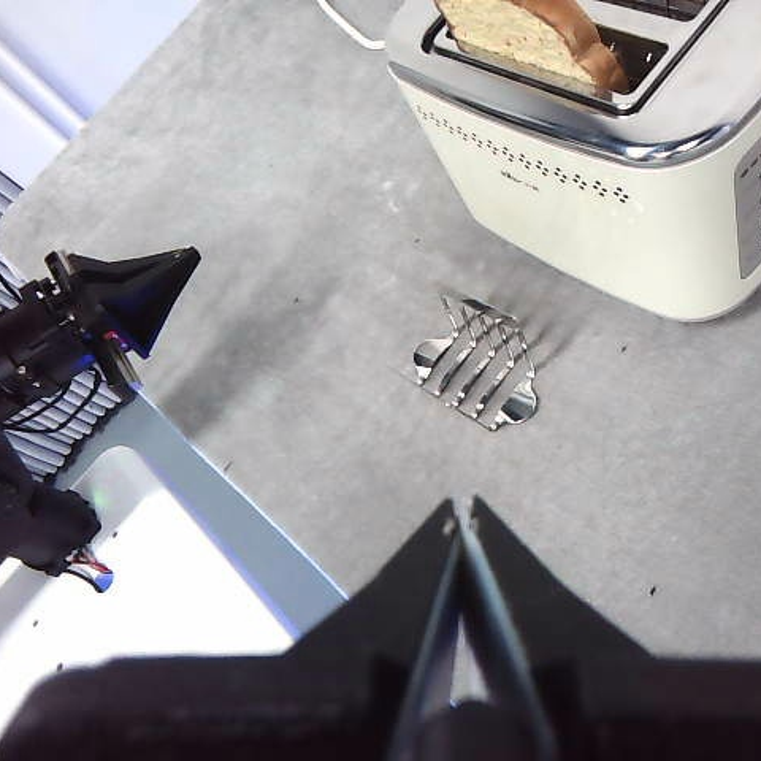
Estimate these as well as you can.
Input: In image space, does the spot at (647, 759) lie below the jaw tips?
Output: Yes.
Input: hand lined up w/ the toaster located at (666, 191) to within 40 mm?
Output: no
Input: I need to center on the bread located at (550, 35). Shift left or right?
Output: Hmm, right.
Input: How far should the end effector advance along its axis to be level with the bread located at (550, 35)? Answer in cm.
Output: 28.8 cm from the fingertips.
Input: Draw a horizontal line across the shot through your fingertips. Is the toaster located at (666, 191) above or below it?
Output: The toaster located at (666, 191) appears above the fingertips in the shot.
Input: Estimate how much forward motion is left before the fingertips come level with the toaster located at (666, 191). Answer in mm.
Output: 264 mm along the approach axis.
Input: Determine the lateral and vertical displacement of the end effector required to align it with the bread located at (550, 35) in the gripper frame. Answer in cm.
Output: You'd move 4.3 cm to the right and 10.2 cm up.
